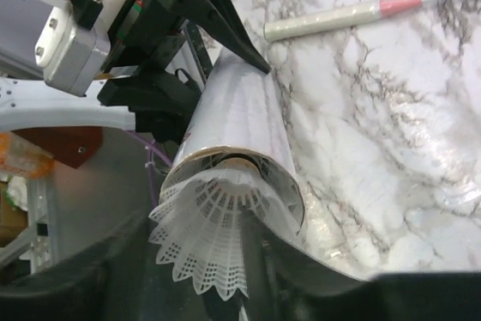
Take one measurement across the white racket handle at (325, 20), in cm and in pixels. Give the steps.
Actual size ~ 15.9 cm
Endpoints: (264, 33), (379, 9)
Size in the image = sqrt((379 - 264)**2 + (33 - 9)**2) = 117 px
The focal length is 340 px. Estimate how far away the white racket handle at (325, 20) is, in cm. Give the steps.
Depth = focal length * actual size / size in the image = 340 * 15.9 / 117 = 46.2 cm
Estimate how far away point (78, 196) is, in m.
0.746
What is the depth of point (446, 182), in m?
0.358
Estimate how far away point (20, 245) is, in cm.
84.5
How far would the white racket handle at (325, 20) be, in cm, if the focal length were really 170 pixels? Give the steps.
Depth = focal length * actual size / size in the image = 170 * 15.9 / 117 = 23.1 cm
